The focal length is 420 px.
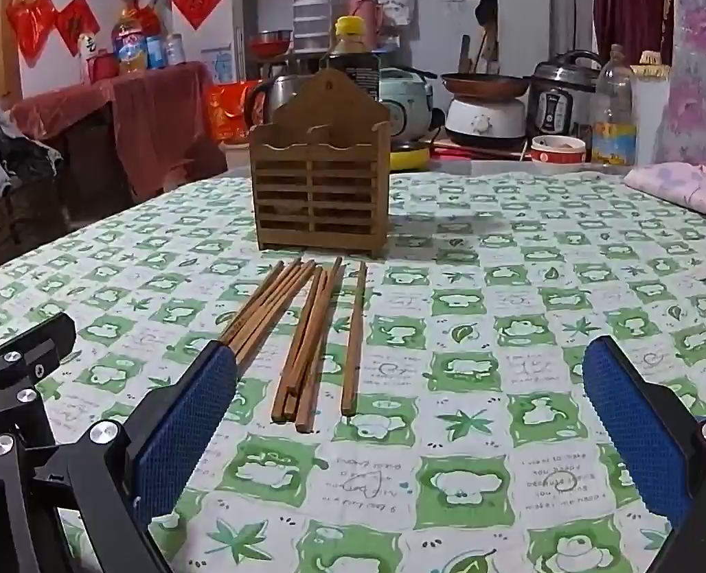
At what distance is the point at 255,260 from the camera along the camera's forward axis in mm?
452

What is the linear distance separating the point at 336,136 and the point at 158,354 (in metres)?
0.311

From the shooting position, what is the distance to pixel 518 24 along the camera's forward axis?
1.945 m

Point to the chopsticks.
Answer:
[306, 333]

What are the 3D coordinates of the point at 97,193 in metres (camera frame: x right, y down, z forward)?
(-1.598, -0.495, 2.221)

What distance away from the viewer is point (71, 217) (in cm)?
212.1

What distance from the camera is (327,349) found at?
302 mm

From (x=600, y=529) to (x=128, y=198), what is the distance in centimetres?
223.7

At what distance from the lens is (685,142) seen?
23.94 inches

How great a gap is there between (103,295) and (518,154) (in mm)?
1011

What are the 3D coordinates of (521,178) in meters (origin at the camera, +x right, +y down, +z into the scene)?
(0.313, -0.197, 0.724)

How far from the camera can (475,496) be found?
177 mm

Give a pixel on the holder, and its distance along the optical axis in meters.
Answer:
[320,189], 0.433 meters

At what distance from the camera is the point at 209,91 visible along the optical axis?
217.1 cm

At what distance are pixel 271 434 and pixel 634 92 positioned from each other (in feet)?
3.076

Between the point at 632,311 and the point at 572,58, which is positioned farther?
the point at 572,58

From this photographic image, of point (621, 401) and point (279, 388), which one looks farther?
point (279, 388)

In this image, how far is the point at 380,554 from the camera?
6.04 inches

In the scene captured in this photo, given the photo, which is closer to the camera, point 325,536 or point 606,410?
point 606,410
